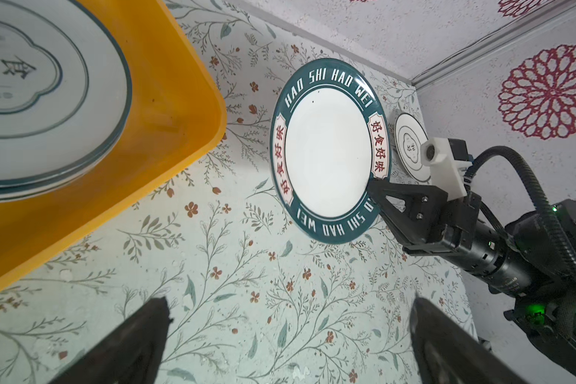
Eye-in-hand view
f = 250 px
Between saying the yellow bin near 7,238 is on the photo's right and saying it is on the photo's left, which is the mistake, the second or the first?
The first.

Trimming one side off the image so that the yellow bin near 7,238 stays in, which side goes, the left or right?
Right.

